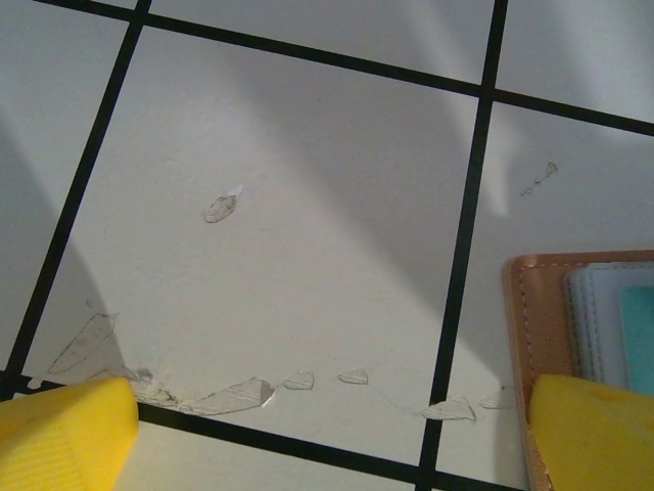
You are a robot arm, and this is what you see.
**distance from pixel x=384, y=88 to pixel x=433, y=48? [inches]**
0.8

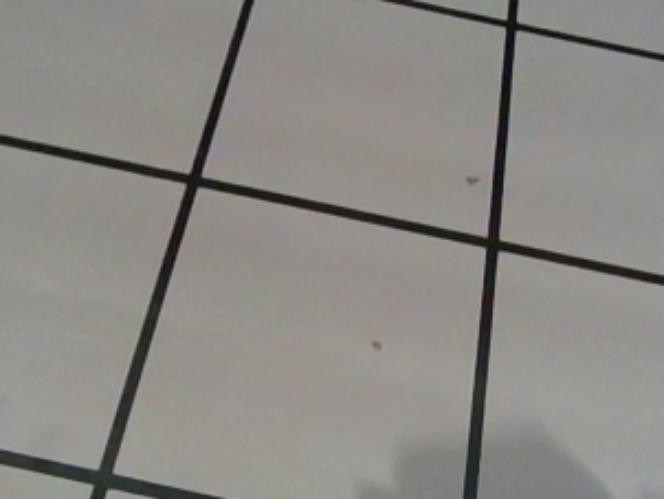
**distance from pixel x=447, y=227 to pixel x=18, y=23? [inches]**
6.6

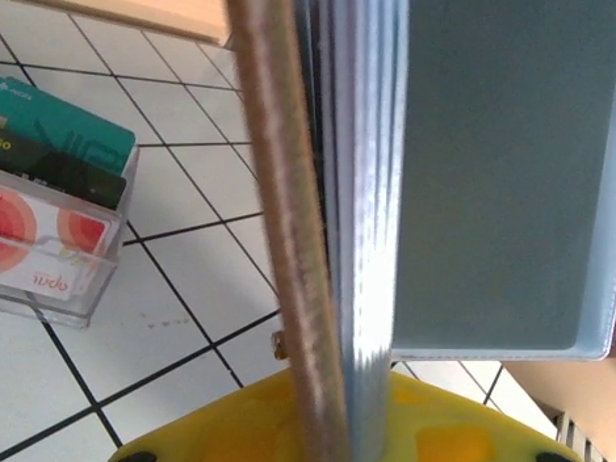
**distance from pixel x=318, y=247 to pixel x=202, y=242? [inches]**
16.1

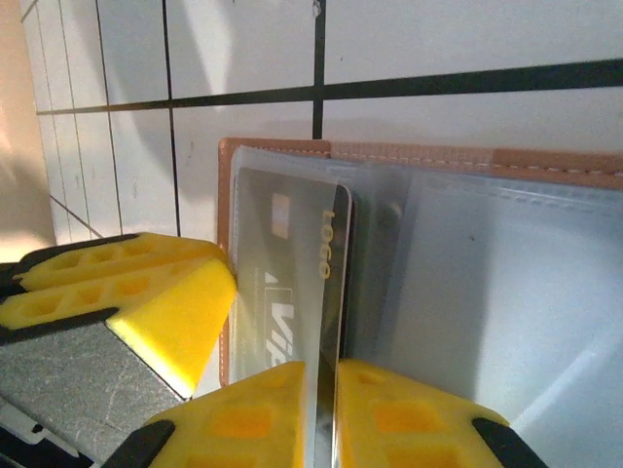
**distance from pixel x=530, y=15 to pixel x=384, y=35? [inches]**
1.2

